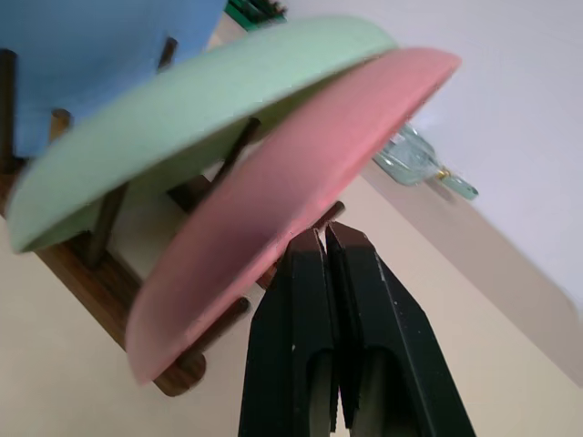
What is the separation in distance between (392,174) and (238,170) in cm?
43.3

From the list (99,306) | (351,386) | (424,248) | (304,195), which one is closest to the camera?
(351,386)

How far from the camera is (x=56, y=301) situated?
195mm

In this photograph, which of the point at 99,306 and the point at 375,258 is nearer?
the point at 375,258

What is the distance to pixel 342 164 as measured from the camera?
99 mm

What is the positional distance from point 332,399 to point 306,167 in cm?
5.9

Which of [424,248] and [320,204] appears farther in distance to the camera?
[424,248]

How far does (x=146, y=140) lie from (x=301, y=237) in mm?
53

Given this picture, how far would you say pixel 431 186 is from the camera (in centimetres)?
56.3

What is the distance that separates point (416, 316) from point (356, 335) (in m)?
0.012

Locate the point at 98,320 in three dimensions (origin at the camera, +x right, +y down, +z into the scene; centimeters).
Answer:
(-9.5, 5.1, 18.0)

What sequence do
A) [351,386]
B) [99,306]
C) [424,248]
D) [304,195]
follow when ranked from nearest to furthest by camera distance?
[351,386], [304,195], [99,306], [424,248]

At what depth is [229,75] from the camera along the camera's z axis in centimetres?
10.6

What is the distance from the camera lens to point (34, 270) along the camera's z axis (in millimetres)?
199

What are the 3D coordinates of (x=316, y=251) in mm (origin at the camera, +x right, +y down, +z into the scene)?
(6, 7, 77)

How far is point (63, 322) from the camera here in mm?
190

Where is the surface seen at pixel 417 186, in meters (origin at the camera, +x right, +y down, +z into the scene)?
(0.194, -0.048, 0.533)

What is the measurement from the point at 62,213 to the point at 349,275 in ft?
0.294

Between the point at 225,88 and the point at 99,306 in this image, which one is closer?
the point at 225,88

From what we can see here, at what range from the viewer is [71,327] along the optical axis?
19.0 centimetres

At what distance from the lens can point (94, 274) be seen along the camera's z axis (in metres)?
0.189

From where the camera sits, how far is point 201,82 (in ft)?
0.343
